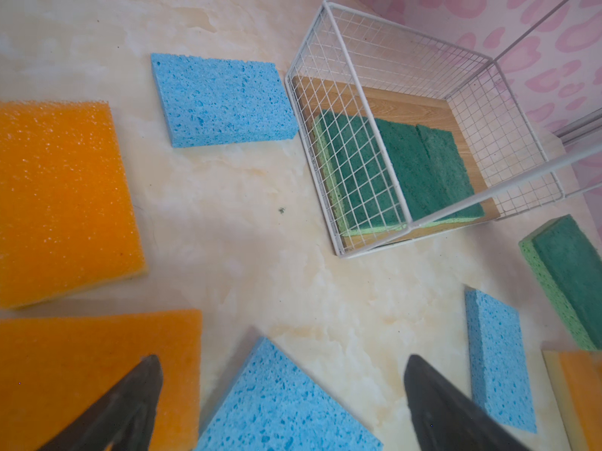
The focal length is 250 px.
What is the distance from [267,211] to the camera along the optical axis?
0.223m

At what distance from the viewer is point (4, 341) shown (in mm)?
109

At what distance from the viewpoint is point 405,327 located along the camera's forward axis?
0.843 feet

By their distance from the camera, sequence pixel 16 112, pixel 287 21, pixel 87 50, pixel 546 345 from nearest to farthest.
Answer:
pixel 16 112, pixel 87 50, pixel 287 21, pixel 546 345

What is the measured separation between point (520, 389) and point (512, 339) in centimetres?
4.7

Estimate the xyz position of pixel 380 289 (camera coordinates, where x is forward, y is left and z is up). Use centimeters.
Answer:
(25.7, -7.7, -5.9)

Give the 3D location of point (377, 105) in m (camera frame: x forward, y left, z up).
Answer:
(0.335, -0.097, 0.145)

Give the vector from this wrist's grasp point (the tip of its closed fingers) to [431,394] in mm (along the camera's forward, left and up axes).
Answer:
(-13, -48, 3)

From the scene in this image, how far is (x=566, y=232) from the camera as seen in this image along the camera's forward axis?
305 millimetres

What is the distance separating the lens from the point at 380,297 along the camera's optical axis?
254mm

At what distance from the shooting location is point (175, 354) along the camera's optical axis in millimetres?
142

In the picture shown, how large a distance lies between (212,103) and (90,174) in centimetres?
10.8

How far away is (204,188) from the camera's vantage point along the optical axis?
201mm

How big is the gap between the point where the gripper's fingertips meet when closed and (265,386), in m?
0.088

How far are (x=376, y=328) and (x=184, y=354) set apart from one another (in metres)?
0.169

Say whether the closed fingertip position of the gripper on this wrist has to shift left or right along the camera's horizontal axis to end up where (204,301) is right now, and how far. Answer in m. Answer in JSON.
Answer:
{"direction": "left", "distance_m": 0.061}

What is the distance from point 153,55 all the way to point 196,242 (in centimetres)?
15.1

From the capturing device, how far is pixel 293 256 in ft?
0.725

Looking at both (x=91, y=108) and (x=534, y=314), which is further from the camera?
(x=534, y=314)

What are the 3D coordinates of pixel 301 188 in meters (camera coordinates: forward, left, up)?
(0.249, 0.000, 0.034)

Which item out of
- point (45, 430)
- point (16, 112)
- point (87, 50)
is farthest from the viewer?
point (87, 50)

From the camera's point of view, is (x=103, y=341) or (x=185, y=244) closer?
(x=103, y=341)

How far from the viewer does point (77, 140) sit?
14.9cm

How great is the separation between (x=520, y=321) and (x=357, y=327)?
0.264 meters

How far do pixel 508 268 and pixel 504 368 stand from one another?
0.148 metres

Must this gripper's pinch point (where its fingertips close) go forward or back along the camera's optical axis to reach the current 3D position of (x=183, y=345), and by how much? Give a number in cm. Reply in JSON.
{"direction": "forward", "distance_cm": 5.2}

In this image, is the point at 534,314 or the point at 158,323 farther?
the point at 534,314
